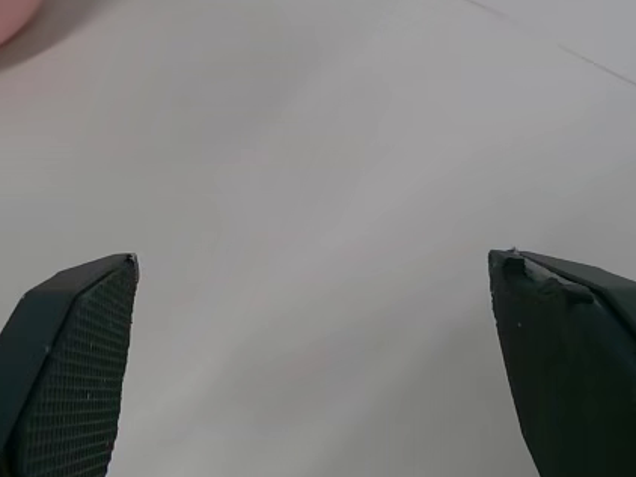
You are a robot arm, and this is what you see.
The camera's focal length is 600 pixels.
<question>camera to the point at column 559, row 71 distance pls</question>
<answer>0.266 m</answer>
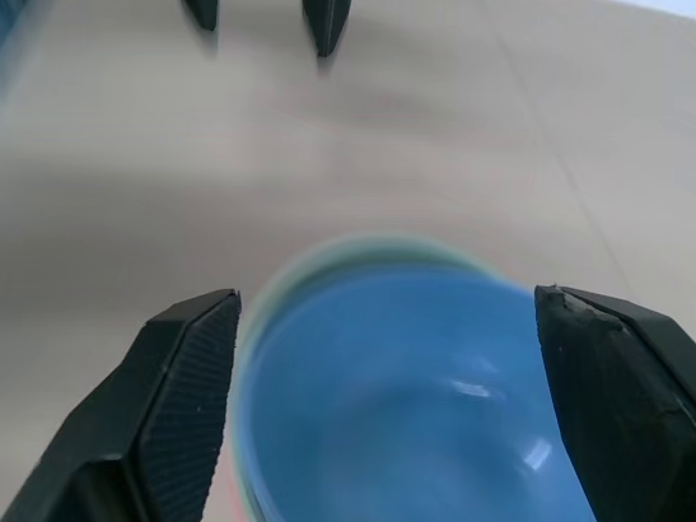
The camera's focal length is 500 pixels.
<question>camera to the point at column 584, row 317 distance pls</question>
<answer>0.082 m</answer>
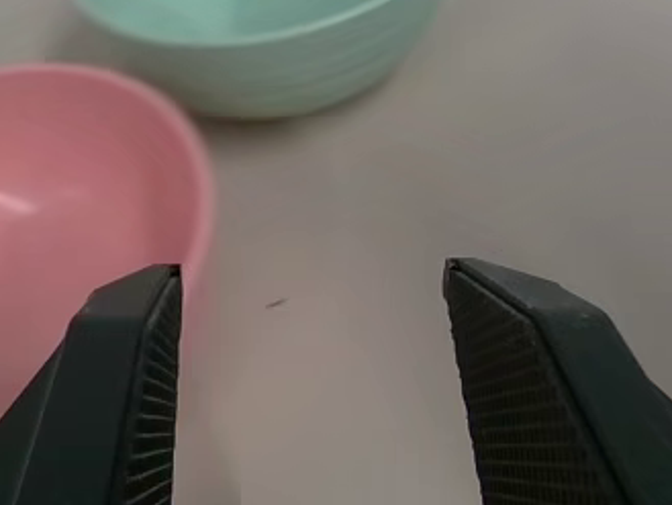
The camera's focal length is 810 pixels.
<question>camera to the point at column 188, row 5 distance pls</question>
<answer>0.320 m</answer>
